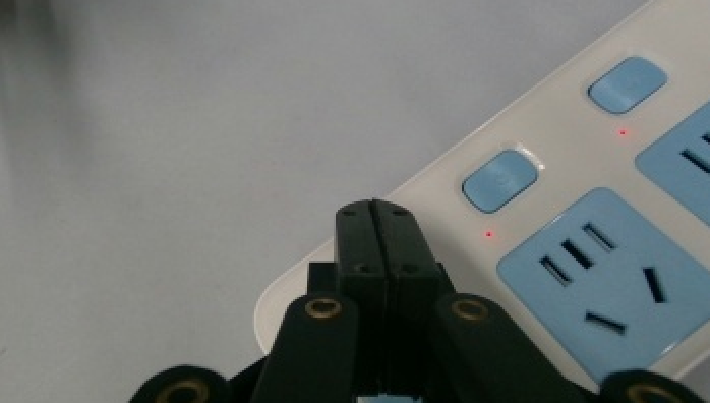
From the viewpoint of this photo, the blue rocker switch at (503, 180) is 11.6 centimetres away.
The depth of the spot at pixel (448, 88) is 16.4 centimetres.
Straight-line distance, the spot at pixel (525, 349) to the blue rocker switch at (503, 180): 6.1 centimetres.
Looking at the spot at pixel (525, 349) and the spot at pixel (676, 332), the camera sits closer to the spot at pixel (525, 349).
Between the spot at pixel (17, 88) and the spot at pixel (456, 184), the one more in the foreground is the spot at pixel (456, 184).
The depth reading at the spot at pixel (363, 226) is 8.9 centimetres.
